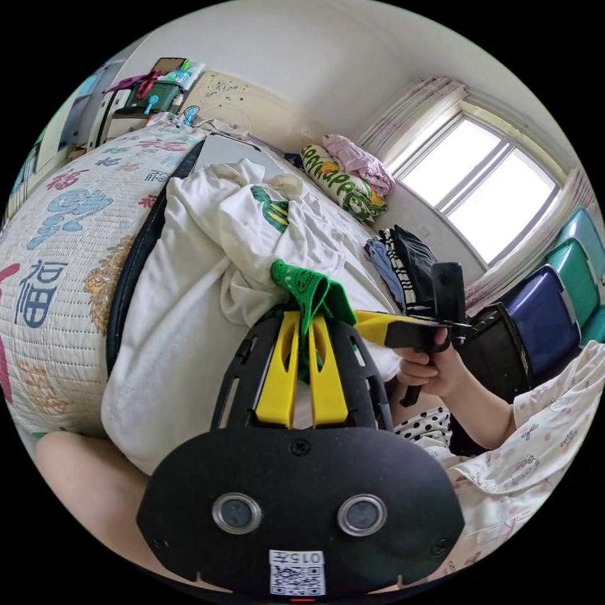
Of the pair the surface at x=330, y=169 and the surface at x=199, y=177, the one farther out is the surface at x=330, y=169.
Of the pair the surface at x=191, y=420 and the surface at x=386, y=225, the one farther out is the surface at x=386, y=225.
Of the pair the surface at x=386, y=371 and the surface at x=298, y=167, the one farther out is the surface at x=298, y=167.
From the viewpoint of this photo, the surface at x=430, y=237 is one hundred seventy centimetres away.
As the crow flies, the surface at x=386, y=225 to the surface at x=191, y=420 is two hundred sixty-five centimetres.
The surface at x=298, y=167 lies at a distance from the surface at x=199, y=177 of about two hundred forty-six centimetres.
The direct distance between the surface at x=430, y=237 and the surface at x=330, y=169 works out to one hundred forty-nine centimetres.
